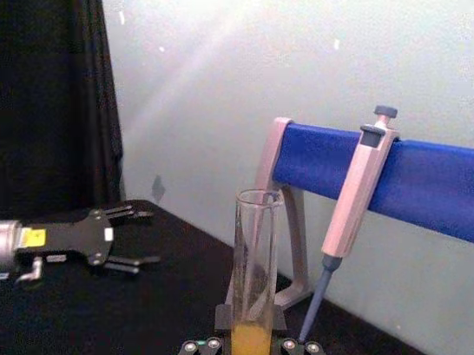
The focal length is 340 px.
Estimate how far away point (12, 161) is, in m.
0.912
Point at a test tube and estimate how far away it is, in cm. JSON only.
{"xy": [257, 208], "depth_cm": 11.2}
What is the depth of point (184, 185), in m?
0.789
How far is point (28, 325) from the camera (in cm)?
44.3
